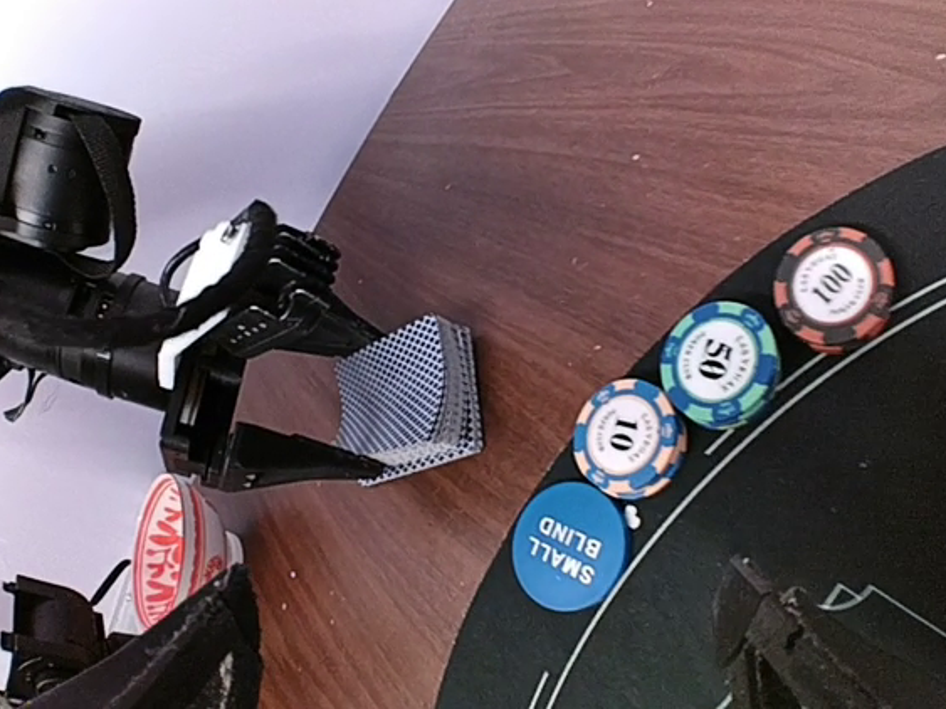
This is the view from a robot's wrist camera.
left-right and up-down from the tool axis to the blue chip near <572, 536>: right by 0.030 m / down by 0.067 m
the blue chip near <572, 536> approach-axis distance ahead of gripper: 0.079 m
